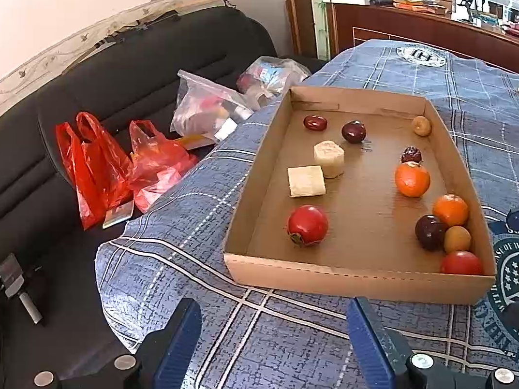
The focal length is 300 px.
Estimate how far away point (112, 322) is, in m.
0.237
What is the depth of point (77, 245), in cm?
79.3
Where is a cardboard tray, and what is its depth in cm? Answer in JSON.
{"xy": [369, 254], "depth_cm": 23.3}
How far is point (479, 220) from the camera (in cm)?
20.7
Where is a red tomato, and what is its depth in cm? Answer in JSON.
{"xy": [307, 223], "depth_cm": 23.0}
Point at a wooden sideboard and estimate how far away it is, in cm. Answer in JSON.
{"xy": [353, 25], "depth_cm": 100.8}
